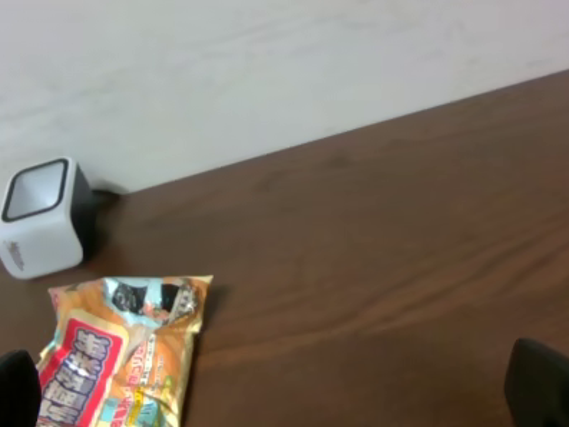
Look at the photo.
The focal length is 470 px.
Thinking about the packet located at 116,378, would the scanner located at 40,218 need to go farther away from the camera or closer to the camera to end up in the same spot?
Closer
Tell me: which way should the gripper move sideways to line up with the packet located at 116,378, left or right?
Left
Does the scanner located at 40,218 show up to the left of the hand in the frame? Answer yes or no.
Yes
Toward the scanner located at 40,218, does the packet located at 116,378 need to move up or down in the image?
Up
